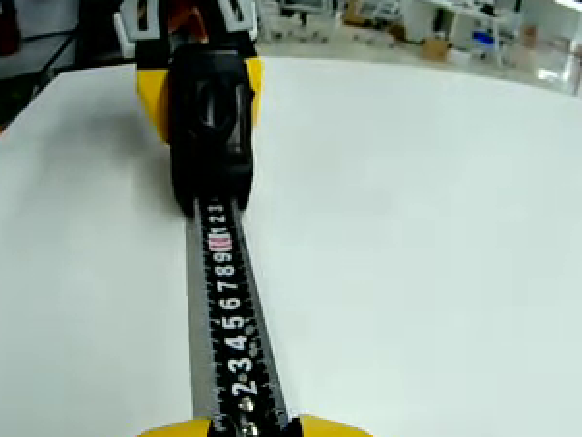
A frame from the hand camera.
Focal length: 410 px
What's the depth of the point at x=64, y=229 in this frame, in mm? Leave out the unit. 214
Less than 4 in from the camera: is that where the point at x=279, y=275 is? No
